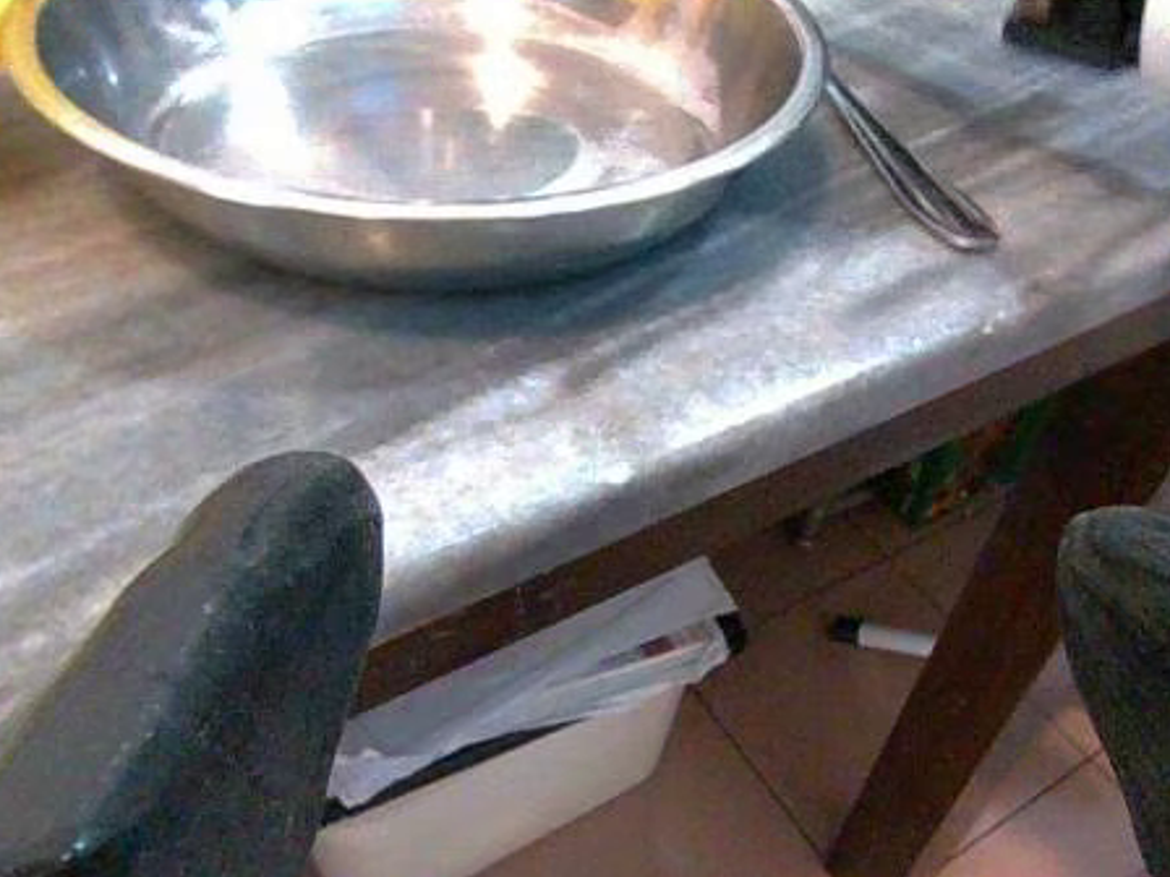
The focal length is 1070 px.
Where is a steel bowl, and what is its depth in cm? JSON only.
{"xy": [382, 84], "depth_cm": 25.4}
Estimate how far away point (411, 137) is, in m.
0.24
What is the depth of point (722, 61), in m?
0.26
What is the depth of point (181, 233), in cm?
21.1
